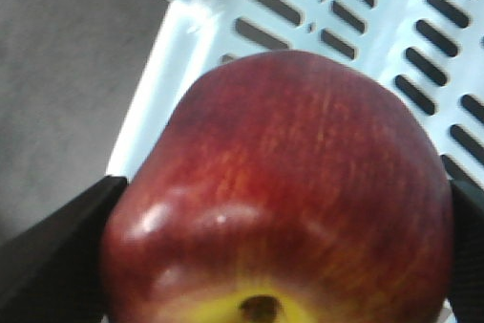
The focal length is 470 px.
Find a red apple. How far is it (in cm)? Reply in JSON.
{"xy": [284, 214], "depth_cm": 7.5}
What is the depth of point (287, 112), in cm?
8.7
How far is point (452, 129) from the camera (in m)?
0.263
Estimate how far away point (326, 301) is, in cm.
7.9
